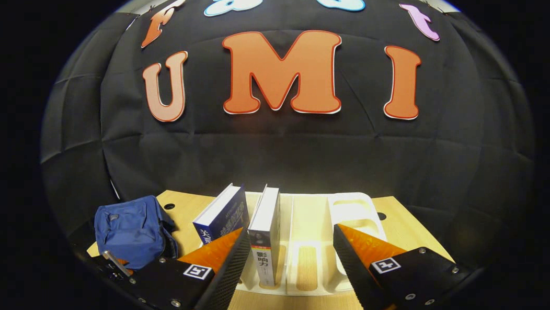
- Could you estimate how far the dark book at pixel x=267, y=223 is from the camera? Use a full sentence.
- Measured from the camera, the dark book at pixel x=267, y=223 is 21.2 cm away.
- Is the gap between the camera and the blue book at pixel x=224, y=213 smaller than 20 cm? True or false?
- false
- Which has more distance from the camera: the cream bookshelf at pixel x=346, y=208 or the point at x=273, y=46? Use a full sentence.
- From the camera's viewpoint, the farther of the point at x=273, y=46 and the cream bookshelf at pixel x=346, y=208 is the point at x=273, y=46.
- Which has the lower depth value, the point at x=164, y=150 or the point at x=423, y=117? Use a full sentence.
- Comparing how far the point at x=164, y=150 and the point at x=423, y=117 are from the camera, the nearer is the point at x=423, y=117.
- Measure how far the cream bookshelf at pixel x=346, y=208 and the point at x=214, y=145 are from each other. Use a full sentence.
- A straight line from the cream bookshelf at pixel x=346, y=208 to the point at x=214, y=145 would be 47.2 cm long.
- Any idea how far the dark book at pixel x=267, y=223 is from the blue book at pixel x=224, y=213? Use a full sentence.
- The real-world distance between the dark book at pixel x=267, y=223 and the blue book at pixel x=224, y=213 is approximately 7.9 cm.
